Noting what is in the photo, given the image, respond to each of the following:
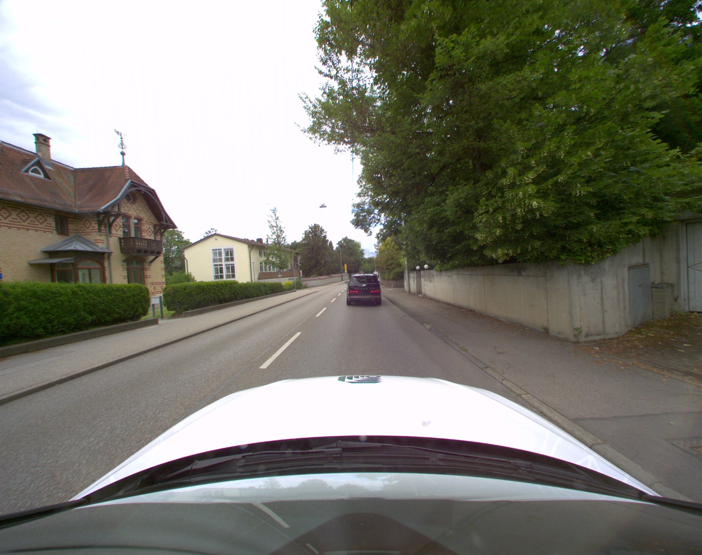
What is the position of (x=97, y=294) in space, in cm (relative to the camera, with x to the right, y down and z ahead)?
(-851, 59, 866)

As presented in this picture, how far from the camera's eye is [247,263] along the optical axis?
4655cm

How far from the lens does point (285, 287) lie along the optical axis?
117 feet

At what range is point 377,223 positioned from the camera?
83.2 ft

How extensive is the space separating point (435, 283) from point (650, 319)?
7945 millimetres

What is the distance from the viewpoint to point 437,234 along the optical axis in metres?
6.99

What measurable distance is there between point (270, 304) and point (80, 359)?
12734 millimetres

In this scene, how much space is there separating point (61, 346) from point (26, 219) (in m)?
14.3

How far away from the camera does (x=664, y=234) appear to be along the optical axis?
6.36 metres

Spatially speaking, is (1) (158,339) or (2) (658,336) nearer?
(2) (658,336)

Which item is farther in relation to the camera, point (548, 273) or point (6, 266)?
point (6, 266)

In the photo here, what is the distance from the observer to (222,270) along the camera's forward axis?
50.7 m

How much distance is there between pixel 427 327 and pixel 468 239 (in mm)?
2656

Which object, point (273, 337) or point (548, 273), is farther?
point (273, 337)

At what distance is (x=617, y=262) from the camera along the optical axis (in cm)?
505

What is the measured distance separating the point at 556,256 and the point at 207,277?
171 ft

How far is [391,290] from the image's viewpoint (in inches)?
1051

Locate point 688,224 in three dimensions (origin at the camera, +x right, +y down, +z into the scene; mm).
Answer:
(7836, -1187, 6194)

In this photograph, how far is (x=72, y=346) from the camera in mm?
7369

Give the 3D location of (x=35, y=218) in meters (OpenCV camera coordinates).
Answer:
(-19.01, -3.33, 15.56)

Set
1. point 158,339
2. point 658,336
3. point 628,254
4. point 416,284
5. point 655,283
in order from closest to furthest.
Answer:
point 658,336 → point 628,254 → point 655,283 → point 158,339 → point 416,284

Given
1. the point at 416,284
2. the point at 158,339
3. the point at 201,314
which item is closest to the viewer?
the point at 158,339

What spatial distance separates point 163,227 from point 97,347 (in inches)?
763
